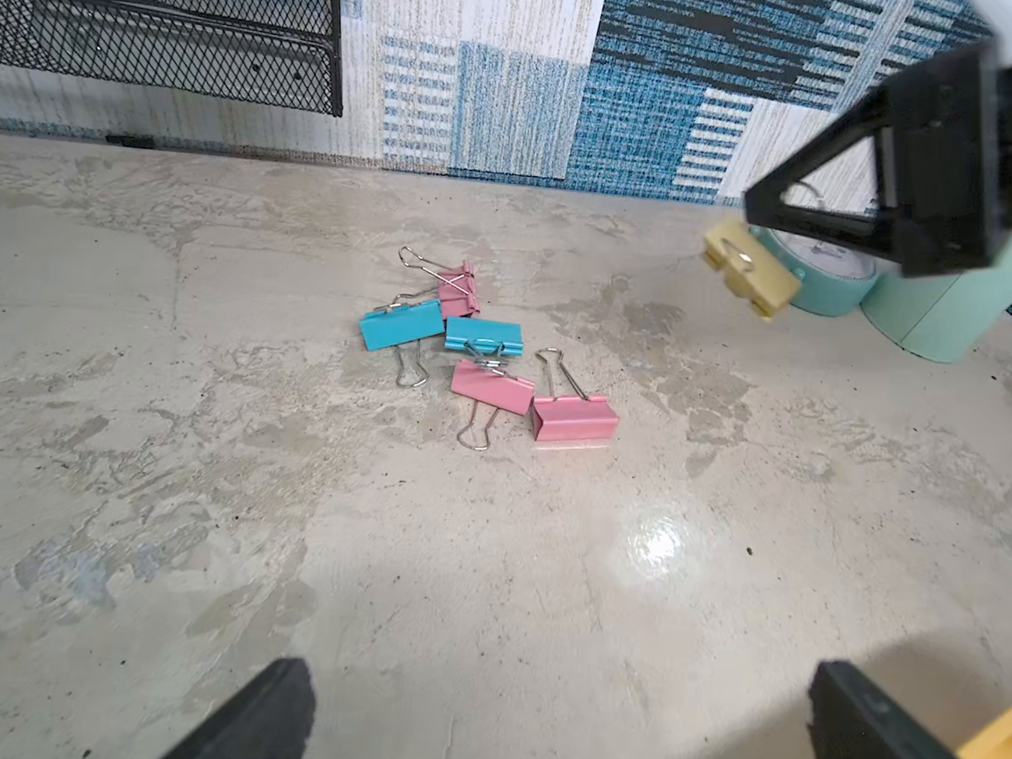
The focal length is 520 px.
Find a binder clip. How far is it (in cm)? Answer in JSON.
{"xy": [489, 335], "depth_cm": 34.7}
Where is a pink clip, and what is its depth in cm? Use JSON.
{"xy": [478, 381], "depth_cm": 32.4}
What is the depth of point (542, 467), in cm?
30.9
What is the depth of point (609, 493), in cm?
30.8
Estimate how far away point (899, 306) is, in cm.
49.7
